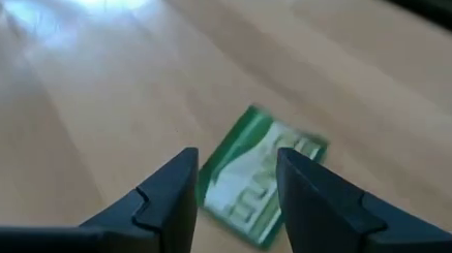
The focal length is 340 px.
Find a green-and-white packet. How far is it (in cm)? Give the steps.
Position in the image: (262, 180)
Edge pixels: (224, 225), (286, 125)
Span in the image = √((286 - 224)² + (225 - 125)²) = 118 px
Actual span ≈ 5.1 cm
Distance = focal length · actual span / span in the image = 340 · 5.1 / 118 = 14.7 cm
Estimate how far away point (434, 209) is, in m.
0.120
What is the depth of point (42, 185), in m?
0.151
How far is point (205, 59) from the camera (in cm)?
18.3
